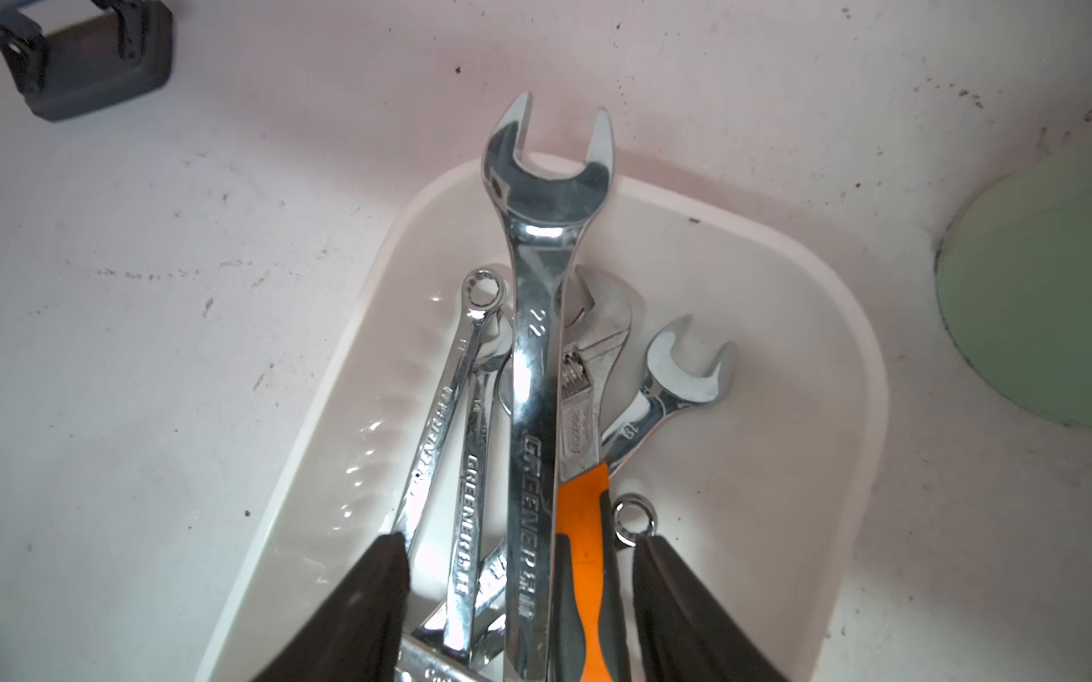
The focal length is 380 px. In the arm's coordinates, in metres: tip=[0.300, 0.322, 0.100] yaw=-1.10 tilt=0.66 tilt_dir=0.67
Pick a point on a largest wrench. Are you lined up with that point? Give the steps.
Largest wrench: at (547, 209)
Going straight down, the gripper lands at: (549, 513)
Gap right in the image ≈ 0.001 m
Gap up in the image ≈ 0.099 m
Image right, in the arm's axes = (cos(yaw), sin(yaw)) = (cos(-1.10), sin(-1.10)) = (0.454, -0.891)
Image up, in the arm's axes = (-sin(yaw), cos(yaw)) = (0.891, 0.454)
Move = gap right · image right + gap up · image up = 0.001 · (0.454, -0.891) + 0.099 · (0.891, 0.454) = (0.089, 0.044) m
Target = tip + move = (0.300, 0.322) + (0.089, 0.044) = (0.389, 0.366) m
Distance to move = √(0.089² + 0.044²) = 0.099 m
Lined up (within 0.02 m)? 0.099 ≥ 0.02, so no
